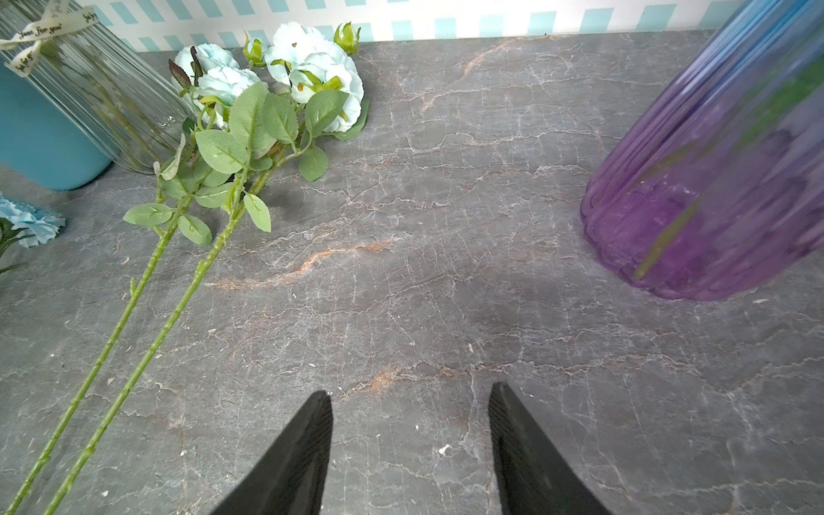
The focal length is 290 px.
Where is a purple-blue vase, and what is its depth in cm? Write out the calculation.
Location: (702, 206)
Opposite edges: (702, 51), (702, 300)
Apparent size = 300 - 51 = 249 px
True size ≈ 13.5 cm
Depth = focal length × true size / apparent size = 290 × 13.5 / 249 = 15.7 cm
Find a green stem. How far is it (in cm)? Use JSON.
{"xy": [135, 290], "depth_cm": 26.4}
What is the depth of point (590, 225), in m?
0.205
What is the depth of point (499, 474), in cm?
8.9
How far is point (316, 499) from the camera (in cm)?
8.2
